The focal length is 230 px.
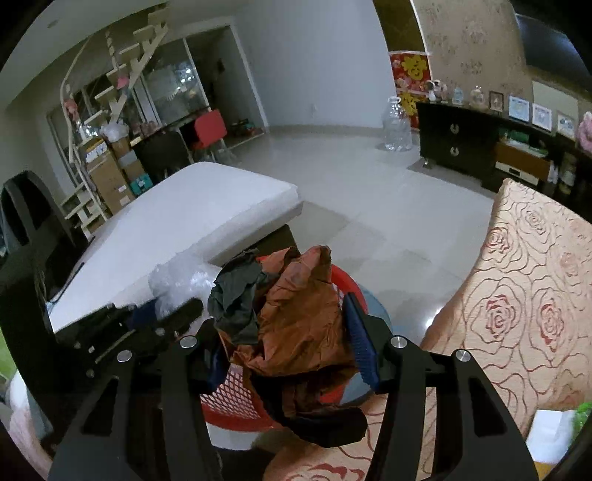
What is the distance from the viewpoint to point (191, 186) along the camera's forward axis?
2.344ft

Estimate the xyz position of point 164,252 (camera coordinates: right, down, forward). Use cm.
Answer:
(-28.2, 1.8, 44.1)

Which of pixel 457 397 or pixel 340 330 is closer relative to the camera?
pixel 457 397

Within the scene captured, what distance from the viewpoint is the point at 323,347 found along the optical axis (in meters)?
0.089

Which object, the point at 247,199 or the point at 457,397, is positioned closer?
the point at 457,397

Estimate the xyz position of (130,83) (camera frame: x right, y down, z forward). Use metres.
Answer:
(-1.827, -1.791, 1.564)

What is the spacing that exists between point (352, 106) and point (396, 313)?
2.066 metres

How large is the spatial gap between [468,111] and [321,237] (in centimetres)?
107.1

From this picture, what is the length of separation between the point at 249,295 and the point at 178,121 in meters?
2.878

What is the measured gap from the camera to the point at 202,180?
72.7cm

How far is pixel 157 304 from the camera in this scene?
16.2 cm

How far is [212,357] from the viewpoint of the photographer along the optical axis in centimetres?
7.1

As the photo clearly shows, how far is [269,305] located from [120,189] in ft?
7.904

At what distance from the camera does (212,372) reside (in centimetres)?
6.5

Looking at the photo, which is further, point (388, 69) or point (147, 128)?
point (147, 128)

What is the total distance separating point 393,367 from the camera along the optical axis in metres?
0.064

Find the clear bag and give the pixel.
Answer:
(177,281)

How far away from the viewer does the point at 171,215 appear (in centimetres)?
57.5

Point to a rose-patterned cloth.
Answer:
[525,296]
